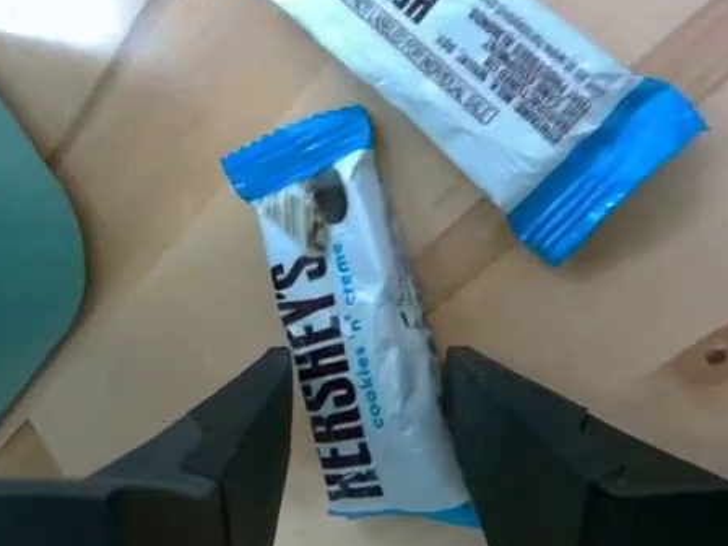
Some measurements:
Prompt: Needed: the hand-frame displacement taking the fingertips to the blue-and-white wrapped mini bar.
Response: left: 0.2 inches, up: 0.5 inches, forward: 0.1 inches

